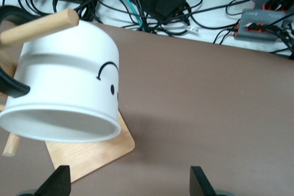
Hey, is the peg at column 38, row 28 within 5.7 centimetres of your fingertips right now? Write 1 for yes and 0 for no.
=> 0
